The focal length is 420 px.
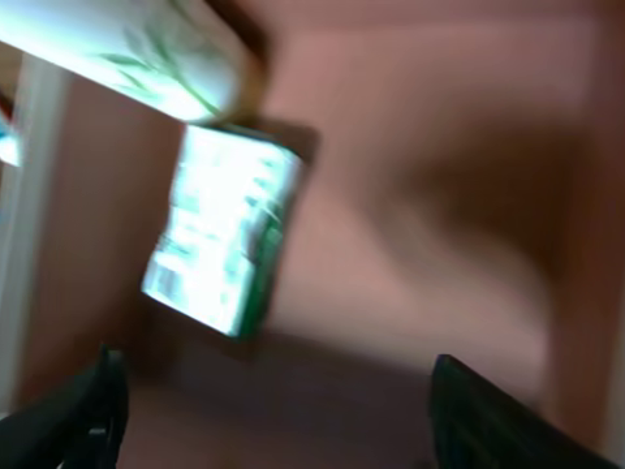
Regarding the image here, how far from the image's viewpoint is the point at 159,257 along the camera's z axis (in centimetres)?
19.5

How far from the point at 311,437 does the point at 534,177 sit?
143 millimetres

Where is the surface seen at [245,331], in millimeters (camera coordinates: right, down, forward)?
(-31, 44, 191)

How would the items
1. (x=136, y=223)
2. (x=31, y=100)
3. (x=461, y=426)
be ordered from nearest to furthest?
(x=461, y=426) < (x=31, y=100) < (x=136, y=223)

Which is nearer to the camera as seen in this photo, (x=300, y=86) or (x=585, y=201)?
(x=585, y=201)

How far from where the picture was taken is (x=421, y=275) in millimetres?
179

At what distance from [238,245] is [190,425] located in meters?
0.106

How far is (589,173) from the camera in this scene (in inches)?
6.36

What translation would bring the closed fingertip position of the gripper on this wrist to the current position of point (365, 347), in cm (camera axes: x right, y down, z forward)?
(3.0, 1.4, 9.1)

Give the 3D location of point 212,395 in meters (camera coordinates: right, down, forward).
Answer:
(-0.050, 0.081, 0.210)

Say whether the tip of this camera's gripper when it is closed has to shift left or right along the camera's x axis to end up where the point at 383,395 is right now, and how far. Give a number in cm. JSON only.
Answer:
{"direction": "right", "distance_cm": 3.8}

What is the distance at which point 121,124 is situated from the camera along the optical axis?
0.592ft

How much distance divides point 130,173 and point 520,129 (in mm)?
166

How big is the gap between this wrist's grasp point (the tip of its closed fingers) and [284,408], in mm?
113

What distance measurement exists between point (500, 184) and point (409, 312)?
0.062m

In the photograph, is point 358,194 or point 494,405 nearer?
point 494,405

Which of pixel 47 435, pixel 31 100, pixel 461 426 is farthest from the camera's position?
pixel 31 100

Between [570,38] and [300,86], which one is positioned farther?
[300,86]

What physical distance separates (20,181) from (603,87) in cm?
21.7

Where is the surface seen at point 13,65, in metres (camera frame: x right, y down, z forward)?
(-0.218, -0.124, 0.289)

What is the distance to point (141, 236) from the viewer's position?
20.1 cm

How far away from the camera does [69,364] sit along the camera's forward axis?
17.7cm

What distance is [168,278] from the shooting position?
0.191 metres

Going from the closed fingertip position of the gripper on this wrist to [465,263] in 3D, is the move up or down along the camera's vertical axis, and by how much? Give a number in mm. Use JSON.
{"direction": "up", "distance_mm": 23}

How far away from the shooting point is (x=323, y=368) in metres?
0.192

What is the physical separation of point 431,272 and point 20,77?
0.309 metres

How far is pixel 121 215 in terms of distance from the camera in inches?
7.42
